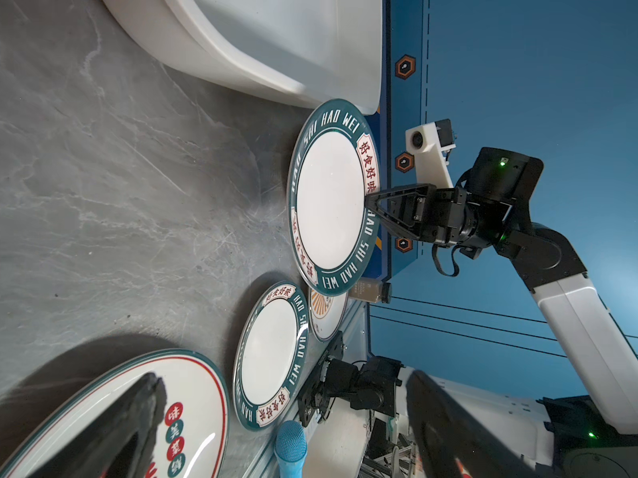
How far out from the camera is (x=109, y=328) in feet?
0.59

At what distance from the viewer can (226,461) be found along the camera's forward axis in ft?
1.02

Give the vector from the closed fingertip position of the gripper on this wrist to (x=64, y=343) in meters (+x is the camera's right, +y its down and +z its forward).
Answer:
(-0.154, 0.015, 0.062)

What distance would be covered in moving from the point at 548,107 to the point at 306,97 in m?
0.56

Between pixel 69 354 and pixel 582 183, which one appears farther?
pixel 582 183

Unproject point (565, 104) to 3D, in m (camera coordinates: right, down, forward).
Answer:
(0.451, -0.234, 0.559)

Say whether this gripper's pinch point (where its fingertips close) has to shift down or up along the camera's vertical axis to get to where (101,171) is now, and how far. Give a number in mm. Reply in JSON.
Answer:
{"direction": "up", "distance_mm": 94}

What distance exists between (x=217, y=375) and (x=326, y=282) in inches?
5.38

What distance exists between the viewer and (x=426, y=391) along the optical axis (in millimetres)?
92

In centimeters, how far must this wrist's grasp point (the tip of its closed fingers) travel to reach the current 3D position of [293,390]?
36.4

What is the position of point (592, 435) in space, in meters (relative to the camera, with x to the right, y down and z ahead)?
(0.326, 0.222, 0.376)

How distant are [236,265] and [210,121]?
148 mm

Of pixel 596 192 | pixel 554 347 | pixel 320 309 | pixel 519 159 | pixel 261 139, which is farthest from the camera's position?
pixel 554 347

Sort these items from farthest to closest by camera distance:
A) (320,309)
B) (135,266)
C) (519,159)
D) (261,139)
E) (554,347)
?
(554,347)
(320,309)
(519,159)
(261,139)
(135,266)

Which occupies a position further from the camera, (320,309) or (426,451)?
(320,309)

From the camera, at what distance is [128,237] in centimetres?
18.9

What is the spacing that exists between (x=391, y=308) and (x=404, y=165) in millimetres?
377

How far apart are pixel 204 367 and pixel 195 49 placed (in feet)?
0.79

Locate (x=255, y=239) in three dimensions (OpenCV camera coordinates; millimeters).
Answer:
(-83, 1, 332)

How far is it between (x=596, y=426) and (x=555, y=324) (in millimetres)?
136

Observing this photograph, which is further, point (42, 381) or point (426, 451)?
point (42, 381)

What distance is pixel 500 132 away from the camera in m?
0.61

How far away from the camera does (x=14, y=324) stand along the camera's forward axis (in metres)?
0.13

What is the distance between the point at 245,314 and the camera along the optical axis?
32.4cm

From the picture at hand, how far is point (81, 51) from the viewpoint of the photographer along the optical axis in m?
0.15

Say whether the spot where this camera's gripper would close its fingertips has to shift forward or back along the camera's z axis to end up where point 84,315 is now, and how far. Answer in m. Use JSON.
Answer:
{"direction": "forward", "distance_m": 0.071}

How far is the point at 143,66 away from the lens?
0.19m
